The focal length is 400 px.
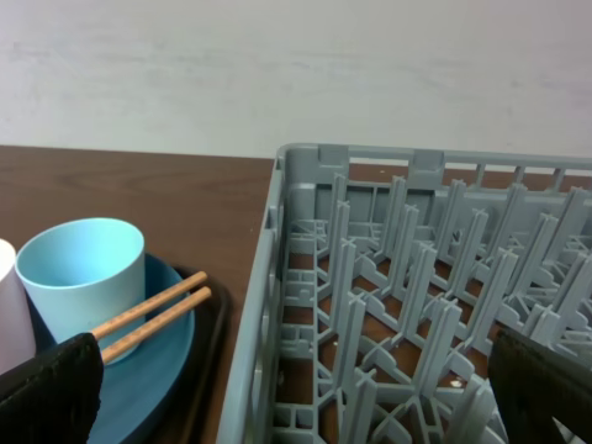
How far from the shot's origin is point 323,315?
1.038 ft

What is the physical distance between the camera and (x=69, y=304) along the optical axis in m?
0.227

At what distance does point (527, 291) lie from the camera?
1.162 feet

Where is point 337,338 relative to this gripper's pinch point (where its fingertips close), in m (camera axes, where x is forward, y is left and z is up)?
(0.210, -0.034, -0.054)

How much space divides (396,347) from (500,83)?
42.2 cm

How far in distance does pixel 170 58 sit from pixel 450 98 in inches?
15.36

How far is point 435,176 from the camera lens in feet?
1.325

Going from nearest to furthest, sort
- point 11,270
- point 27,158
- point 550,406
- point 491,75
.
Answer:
1. point 550,406
2. point 11,270
3. point 491,75
4. point 27,158

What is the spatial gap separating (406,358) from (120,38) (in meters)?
0.530

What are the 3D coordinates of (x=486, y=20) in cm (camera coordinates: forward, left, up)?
(50.5, -24.0, 25.4)

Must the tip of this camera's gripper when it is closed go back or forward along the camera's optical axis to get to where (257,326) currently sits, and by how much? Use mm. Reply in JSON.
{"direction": "forward", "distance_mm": 91}

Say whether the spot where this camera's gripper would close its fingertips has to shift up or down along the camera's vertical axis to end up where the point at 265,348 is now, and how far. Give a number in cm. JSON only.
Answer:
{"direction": "down", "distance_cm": 3.1}

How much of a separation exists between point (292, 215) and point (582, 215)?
0.974ft

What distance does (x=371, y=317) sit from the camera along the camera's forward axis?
0.329 meters

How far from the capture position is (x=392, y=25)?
0.513m

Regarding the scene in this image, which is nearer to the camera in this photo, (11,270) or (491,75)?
(11,270)

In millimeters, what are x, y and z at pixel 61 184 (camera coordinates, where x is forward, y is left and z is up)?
(517, 309, 49)

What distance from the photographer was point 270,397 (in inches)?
9.17

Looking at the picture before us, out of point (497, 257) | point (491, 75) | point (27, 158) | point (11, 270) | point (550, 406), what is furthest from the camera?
point (27, 158)

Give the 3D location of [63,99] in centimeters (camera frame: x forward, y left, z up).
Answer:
(58.1, 34.5, 18.2)

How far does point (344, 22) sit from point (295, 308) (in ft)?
1.250

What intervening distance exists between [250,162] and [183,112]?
4.82 inches

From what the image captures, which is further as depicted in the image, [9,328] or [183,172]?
[183,172]

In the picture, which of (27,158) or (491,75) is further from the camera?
(27,158)

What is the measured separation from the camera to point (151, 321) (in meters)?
0.245

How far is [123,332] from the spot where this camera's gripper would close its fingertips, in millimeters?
197

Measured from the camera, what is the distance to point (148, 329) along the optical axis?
24.0cm
